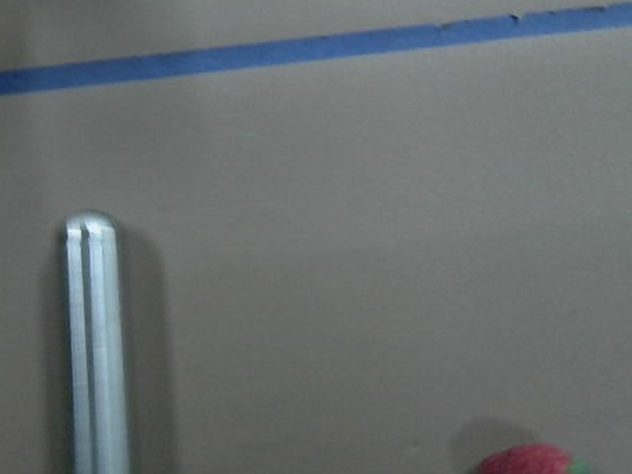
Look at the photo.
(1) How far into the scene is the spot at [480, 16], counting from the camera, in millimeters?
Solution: 260 millimeters
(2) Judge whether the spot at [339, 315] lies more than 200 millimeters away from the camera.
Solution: yes
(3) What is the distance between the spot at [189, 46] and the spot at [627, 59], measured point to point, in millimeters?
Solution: 176 millimeters
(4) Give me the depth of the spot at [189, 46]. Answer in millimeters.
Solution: 255 millimeters
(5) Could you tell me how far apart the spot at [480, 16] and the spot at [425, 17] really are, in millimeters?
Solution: 22 millimeters
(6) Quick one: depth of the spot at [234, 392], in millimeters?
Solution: 252 millimeters
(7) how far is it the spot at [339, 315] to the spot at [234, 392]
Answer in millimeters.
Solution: 50 millimeters
